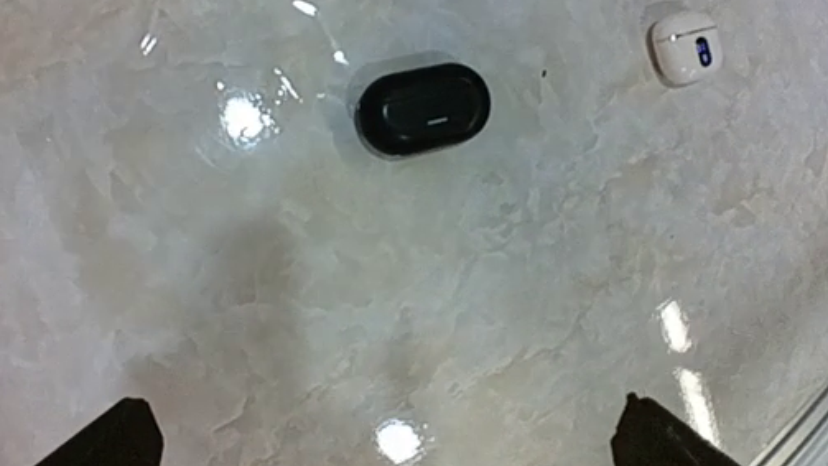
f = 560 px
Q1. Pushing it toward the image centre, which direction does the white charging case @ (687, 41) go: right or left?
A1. left

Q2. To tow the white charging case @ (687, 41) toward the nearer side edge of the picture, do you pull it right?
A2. yes

